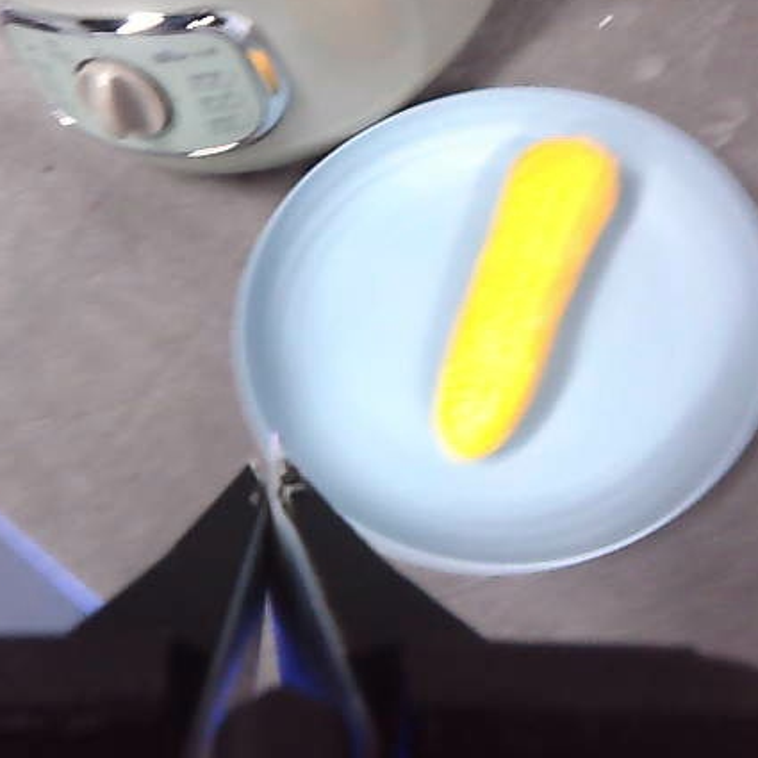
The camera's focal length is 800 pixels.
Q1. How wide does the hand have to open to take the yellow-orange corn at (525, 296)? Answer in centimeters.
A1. About 3.5 centimeters

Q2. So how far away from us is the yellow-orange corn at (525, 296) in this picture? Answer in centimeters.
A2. About 29.0 centimeters

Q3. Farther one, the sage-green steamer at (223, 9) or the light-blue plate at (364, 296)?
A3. The light-blue plate

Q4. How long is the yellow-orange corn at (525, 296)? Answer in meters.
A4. About 0.134 meters

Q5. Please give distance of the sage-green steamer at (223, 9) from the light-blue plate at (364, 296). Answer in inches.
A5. About 5.1 inches

